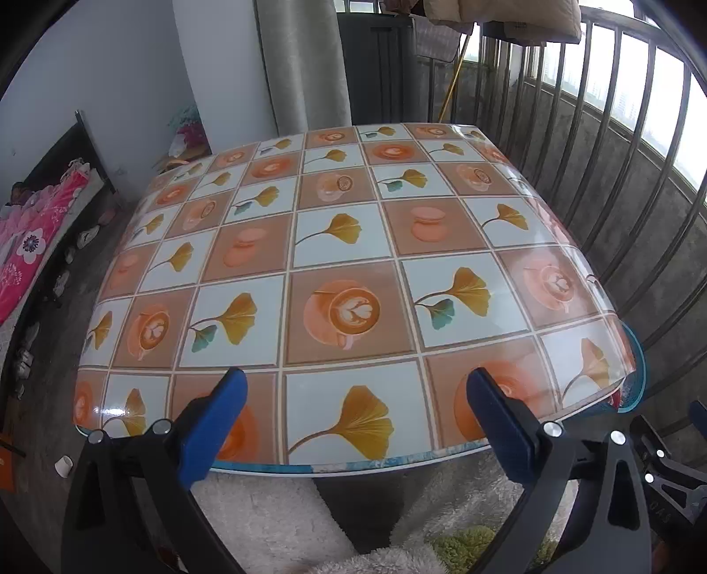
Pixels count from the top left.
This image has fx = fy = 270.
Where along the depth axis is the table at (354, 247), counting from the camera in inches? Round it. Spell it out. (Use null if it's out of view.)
ten inches
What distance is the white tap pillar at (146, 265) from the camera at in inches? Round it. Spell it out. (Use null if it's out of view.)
null
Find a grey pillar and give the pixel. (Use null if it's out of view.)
(305, 66)
